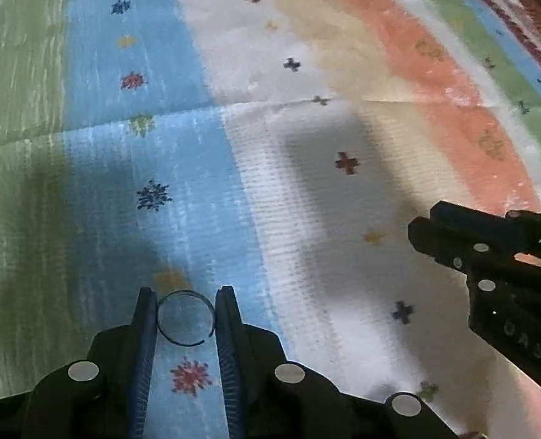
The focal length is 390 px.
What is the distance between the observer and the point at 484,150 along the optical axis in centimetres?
34.3

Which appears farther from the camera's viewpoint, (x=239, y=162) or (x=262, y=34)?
(x=262, y=34)

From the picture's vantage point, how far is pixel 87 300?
0.654 feet

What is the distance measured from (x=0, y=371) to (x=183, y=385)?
104 millimetres

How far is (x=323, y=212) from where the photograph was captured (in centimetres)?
26.2

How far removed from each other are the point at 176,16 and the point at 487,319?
1.170ft

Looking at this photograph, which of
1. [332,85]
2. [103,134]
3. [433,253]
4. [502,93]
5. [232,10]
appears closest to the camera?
[433,253]

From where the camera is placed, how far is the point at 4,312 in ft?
0.589

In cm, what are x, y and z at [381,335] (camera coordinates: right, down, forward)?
(7.3, 7.3, 23.3)

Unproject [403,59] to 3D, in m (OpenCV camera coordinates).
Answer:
(0.150, -0.167, 0.376)

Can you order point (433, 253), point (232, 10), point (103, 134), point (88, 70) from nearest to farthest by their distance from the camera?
point (433, 253), point (103, 134), point (88, 70), point (232, 10)

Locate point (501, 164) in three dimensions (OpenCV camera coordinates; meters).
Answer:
(0.241, -0.051, 0.343)

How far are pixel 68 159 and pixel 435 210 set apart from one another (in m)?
0.234

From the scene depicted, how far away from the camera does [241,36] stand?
33.3 centimetres

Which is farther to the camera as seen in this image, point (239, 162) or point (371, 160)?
point (371, 160)

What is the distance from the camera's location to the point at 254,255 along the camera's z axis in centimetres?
23.8

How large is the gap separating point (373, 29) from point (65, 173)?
14.01 inches

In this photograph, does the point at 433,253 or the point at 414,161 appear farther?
the point at 414,161

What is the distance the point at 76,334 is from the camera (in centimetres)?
18.8

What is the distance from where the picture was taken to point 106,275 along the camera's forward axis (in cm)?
21.0

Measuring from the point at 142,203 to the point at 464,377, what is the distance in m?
0.251

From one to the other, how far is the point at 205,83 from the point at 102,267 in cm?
16.9

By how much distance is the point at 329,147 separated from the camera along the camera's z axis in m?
0.286
